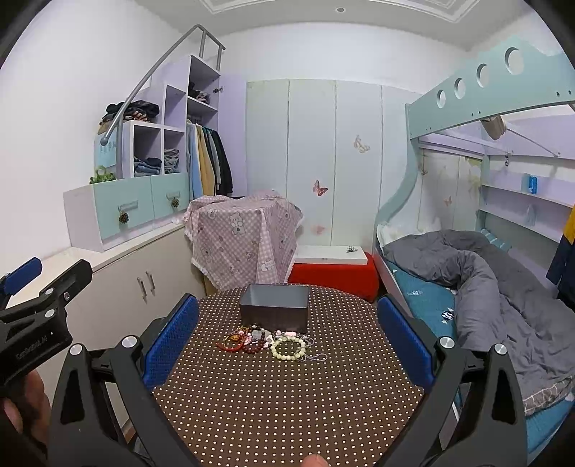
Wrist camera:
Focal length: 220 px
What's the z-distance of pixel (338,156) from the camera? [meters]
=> 1.720m.
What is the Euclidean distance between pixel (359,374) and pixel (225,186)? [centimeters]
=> 162.0cm.
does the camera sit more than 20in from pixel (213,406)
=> No.
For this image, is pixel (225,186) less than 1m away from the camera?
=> No.
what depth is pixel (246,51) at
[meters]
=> 1.529m.
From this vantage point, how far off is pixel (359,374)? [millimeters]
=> 319mm.
